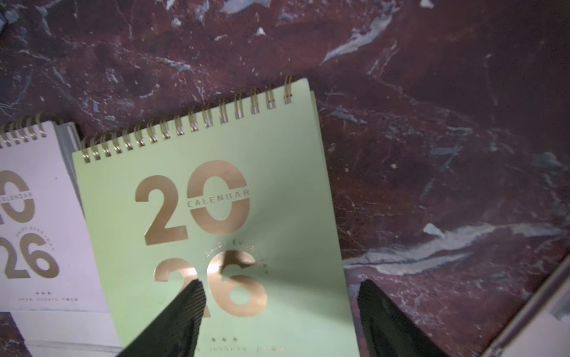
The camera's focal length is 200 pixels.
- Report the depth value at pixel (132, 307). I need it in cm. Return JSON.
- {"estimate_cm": 12.5}
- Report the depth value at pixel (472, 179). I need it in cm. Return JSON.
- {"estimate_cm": 9.9}
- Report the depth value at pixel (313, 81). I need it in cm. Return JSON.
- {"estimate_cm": 10.3}
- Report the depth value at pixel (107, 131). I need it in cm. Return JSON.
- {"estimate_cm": 13.3}
